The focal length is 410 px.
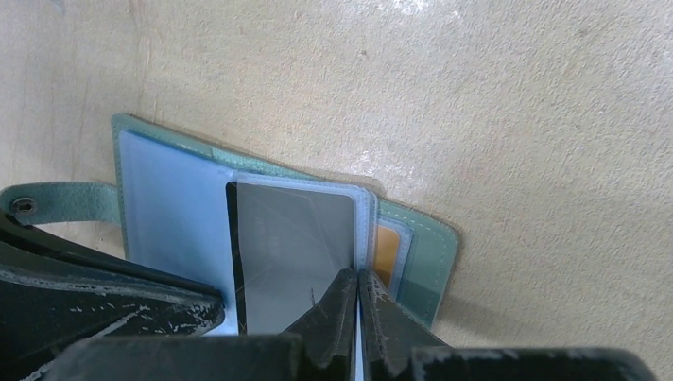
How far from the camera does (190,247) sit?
186mm

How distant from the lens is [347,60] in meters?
0.13

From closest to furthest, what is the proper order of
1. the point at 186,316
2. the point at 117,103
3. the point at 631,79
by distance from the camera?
the point at 631,79 < the point at 186,316 < the point at 117,103

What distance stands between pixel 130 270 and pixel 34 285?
34 mm

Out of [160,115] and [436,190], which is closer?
[436,190]

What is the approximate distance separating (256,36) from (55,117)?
0.13 m

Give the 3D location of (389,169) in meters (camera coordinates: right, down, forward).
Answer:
(0.018, -0.007, 0.138)

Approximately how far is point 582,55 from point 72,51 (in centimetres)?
20.6

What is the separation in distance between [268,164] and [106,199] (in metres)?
0.10

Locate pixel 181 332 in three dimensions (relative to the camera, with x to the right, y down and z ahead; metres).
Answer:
(-0.063, 0.058, 0.168)

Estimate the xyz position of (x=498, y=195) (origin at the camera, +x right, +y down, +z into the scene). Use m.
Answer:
(0.050, 0.001, 0.123)

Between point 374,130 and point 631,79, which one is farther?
point 374,130

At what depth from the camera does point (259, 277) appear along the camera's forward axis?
17.1 centimetres

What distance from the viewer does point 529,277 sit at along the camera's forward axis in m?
0.13

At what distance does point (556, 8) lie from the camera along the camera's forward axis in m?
0.10

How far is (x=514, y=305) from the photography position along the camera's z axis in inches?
5.16

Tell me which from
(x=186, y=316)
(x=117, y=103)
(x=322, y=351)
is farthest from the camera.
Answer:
(x=117, y=103)

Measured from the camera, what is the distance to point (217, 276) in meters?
0.18

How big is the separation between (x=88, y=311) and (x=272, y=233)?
0.07 metres

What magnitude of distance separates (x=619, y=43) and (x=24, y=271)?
0.18 metres

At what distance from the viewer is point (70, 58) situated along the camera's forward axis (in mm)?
197

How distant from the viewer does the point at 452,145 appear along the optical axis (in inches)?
4.95

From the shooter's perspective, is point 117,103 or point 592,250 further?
point 117,103
